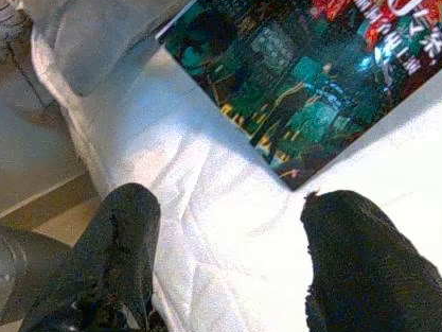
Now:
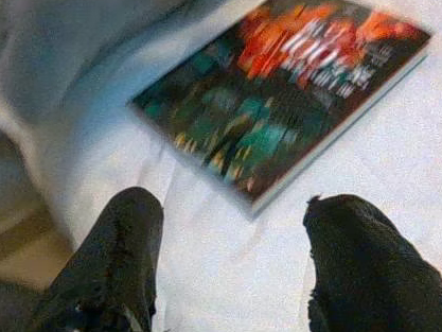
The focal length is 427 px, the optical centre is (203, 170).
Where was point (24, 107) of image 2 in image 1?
[75, 78]
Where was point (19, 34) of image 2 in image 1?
[75, 8]
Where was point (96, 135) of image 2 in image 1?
[140, 107]
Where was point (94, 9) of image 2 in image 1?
out of view
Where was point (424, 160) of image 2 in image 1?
out of view
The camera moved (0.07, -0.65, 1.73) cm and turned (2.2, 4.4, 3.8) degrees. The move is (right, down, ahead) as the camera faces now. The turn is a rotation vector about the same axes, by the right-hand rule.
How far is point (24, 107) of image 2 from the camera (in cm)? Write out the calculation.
In image 1: (75, 78)
Lens distortion: small
Corrected for the turn = (75, 78) rotated by (-2.2, -4.4, -3.8) degrees = (34, 103)
Shift in x = 34 − 24 = 10 px
Pixels from centre = 34 − 203 = -169 px
Depth = (focal length × move right − pixels from centre × move ahead) ÷ shift = (427 × 0.07 − (-169) × 1.73) ÷ 10 = (29.89 − (-292.37)) ÷ 10 = 322.26 ÷ 10 = 32.2 cm
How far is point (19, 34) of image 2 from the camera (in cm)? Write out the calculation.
In image 1: (75, 8)
Lens distortion: small
Corrected for the turn = (75, 8) rotated by (-2.2, -4.4, -3.8) degrees = (30, 32)
Shift in x = 30 − 19 = 11 px
Pixels from centre = 30 − 203 = -173 px
Depth = (focal length × move right − pixels from centre × move ahead) ÷ shift = (427 × 0.07 − (-173) × 1.73) ÷ 11 = (29.89 − (-299.29)) ÷ 11 = 329.18 ÷ 11 = 29.9 cm
